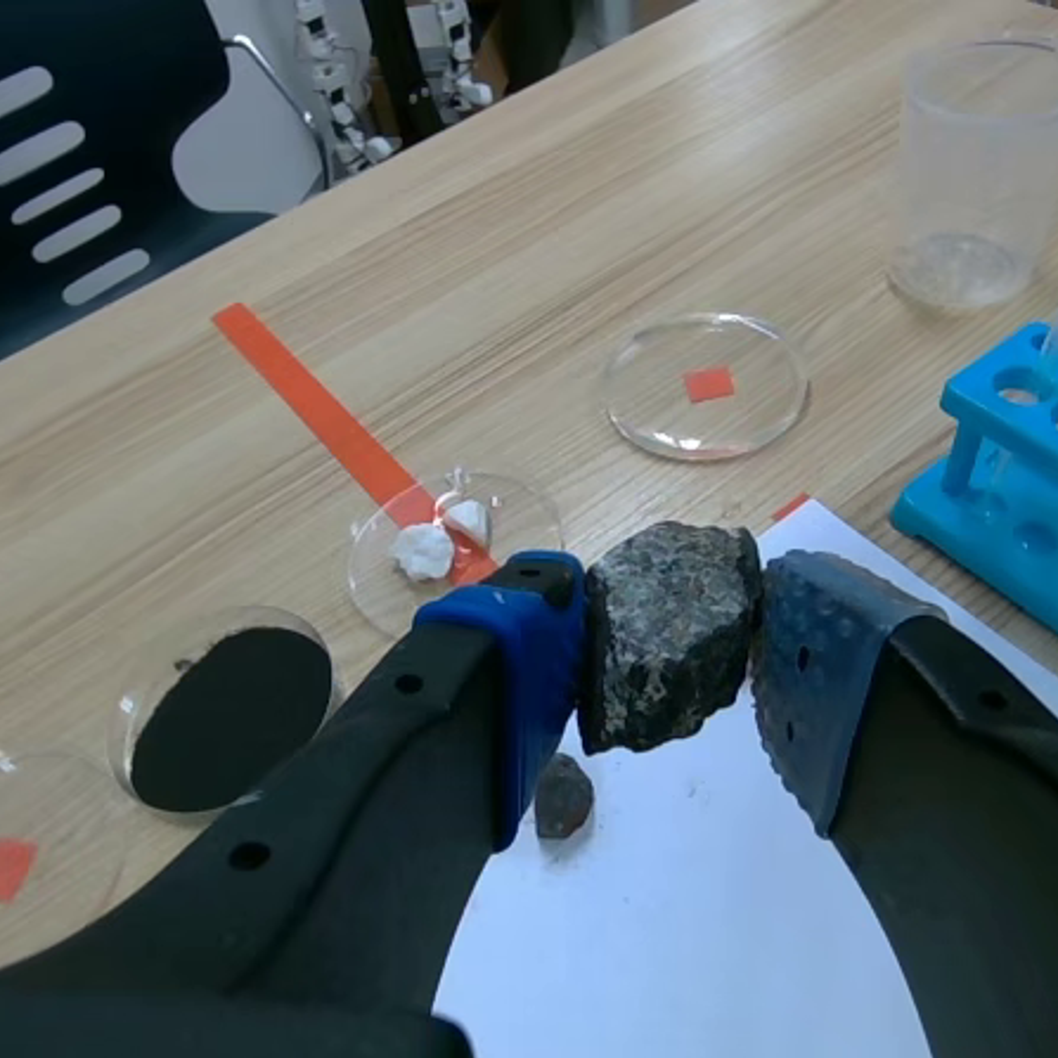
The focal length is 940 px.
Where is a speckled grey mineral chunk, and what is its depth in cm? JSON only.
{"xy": [671, 614], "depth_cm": 13.4}
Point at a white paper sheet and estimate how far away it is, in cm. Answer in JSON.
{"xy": [682, 971], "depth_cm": 26.9}
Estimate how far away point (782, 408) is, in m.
0.40
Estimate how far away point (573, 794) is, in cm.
29.1
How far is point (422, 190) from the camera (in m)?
0.55
